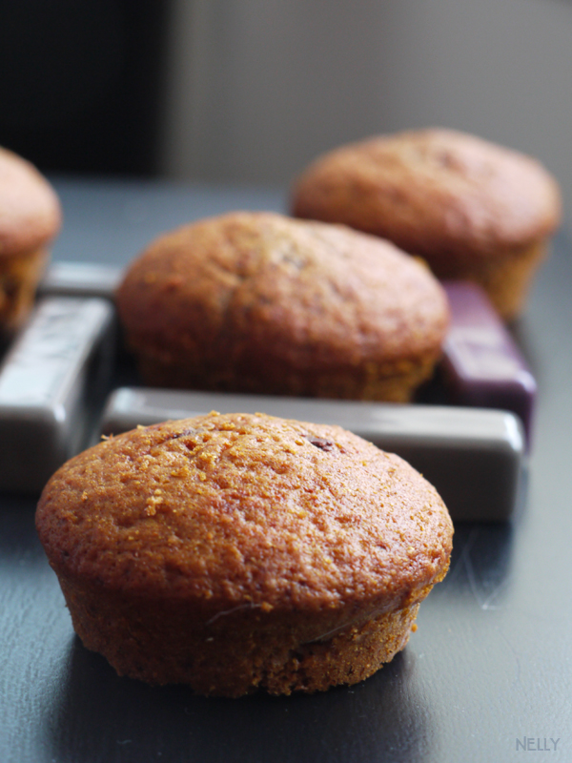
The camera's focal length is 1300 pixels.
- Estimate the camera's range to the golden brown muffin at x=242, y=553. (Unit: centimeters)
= 21.9
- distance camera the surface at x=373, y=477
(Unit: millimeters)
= 235
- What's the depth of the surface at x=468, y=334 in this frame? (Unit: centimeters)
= 32.2
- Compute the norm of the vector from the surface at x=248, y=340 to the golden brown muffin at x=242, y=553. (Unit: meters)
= 0.083
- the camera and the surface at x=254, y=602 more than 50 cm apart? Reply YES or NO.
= NO
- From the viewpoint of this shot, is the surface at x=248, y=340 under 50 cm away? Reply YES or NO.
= YES
